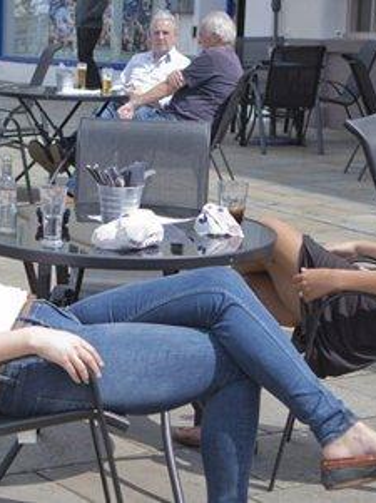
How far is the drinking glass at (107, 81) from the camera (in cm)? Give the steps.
Edges: (107, 67), (107, 94)
Physical size ≈ 17.9 cm
Apparent size = 94 - 67 = 27 px
Focal length ≈ 1460 px
Distance from the camera = focal length × physical size / apparent size = 1460 × 17.9 / 27 = 967.9 cm
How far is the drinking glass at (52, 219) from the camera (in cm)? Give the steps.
Edges: (52, 183), (52, 247)
Physical size ≈ 18.2 cm
Apparent size = 247 - 183 = 64 px
Distance from the camera = focal length × physical size / apparent size = 1460 × 18.2 / 64 = 415.2 cm
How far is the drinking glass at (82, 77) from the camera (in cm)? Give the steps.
Edges: (82, 62), (81, 89)
Physical size ≈ 18.6 cm
Apparent size = √((82 - 81)² + (89 - 62)²) = 27 px
Distance from the camera = focal length × physical size / apparent size = 1460 × 18.6 / 27 = 1005.8 cm
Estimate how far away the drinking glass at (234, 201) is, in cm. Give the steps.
Edges: (239, 180), (239, 223)
Physical size ≈ 13.5 cm
Apparent size = 223 - 180 = 43 px
Distance from the camera = focal length × physical size / apparent size = 1460 × 13.5 / 43 = 458.4 cm
